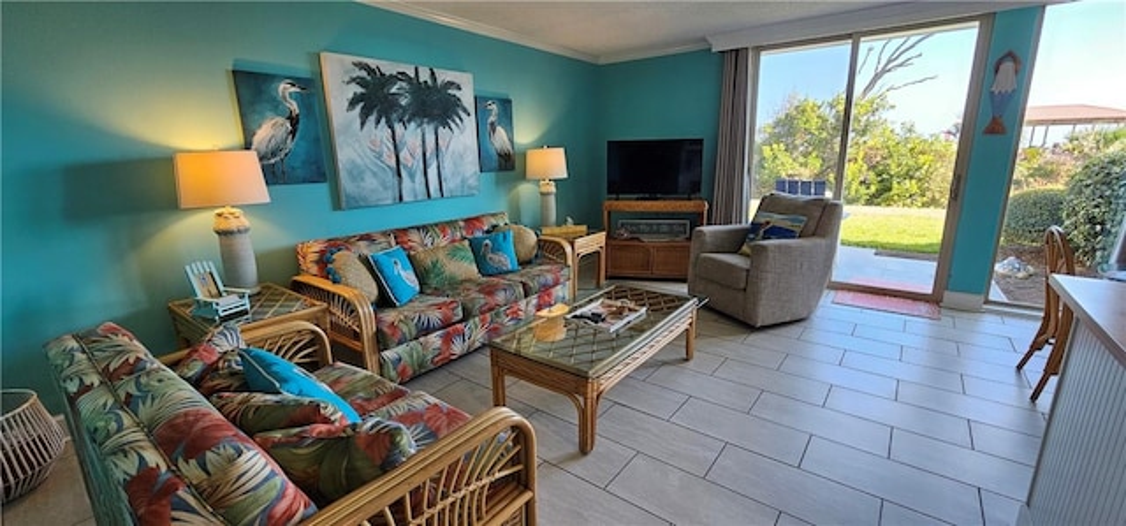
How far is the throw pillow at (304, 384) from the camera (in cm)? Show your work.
Endpoints: (243, 377), (360, 416)
Actual size ≈ 34.3 cm
Size in the image = √((360 − 243)² + (416 − 377)²) = 123 px
Focal length ≈ 470 px
Distance = focal length × actual size / size in the image = 470 × 34.3 / 123 = 131.1 cm
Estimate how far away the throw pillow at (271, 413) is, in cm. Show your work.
Endpoints: (221, 413), (342, 414)
Actual size ≈ 28.0 cm
Size in the image = √((342 − 221)² + (414 − 413)²) = 121 px
Distance = focal length × actual size / size in the image = 470 × 28.0 / 121 = 108.8 cm
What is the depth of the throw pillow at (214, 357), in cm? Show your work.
Endpoints: (175, 367), (244, 343)
Actual size ≈ 22.2 cm
Size in the image = √((244 − 175)² + (367 − 343)²) = 73 px
Distance = focal length × actual size / size in the image = 470 × 22.2 / 73 = 142.9 cm
